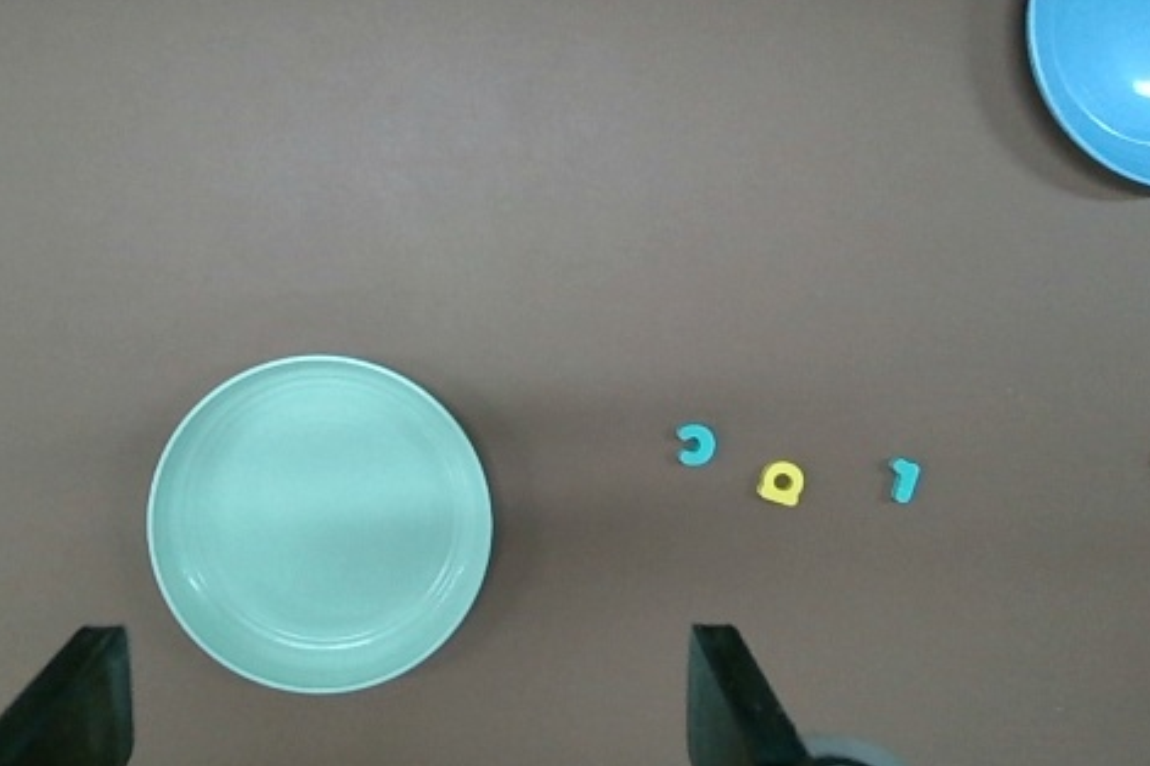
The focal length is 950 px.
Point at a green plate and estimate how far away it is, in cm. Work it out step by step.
Location: (321, 503)
Edge pixels: (150, 524), (489, 524)
Size in pixels = 489 − 150 = 339 px
Physical size ≈ 19.6 cm
Distance from the camera = focal length × physical size ÷ size in pixels = 950 × 19.6 ÷ 339 = 54.9 cm
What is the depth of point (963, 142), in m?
0.569
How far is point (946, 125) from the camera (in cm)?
56.8
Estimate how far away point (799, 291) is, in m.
0.570
